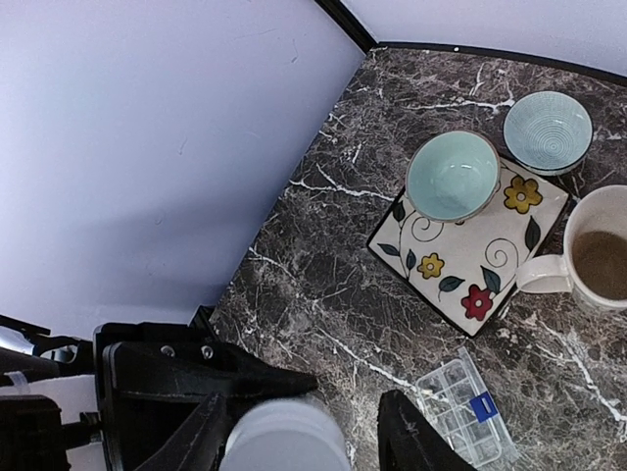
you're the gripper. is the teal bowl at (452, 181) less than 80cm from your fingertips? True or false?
True.
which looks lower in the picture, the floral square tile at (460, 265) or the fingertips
The fingertips.
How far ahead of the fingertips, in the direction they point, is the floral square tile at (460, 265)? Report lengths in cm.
27cm.
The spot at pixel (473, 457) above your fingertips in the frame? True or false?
False.
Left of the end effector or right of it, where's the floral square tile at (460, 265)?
Right.
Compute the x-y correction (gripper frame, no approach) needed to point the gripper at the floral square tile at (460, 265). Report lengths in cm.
Right 19cm, then down 11cm.
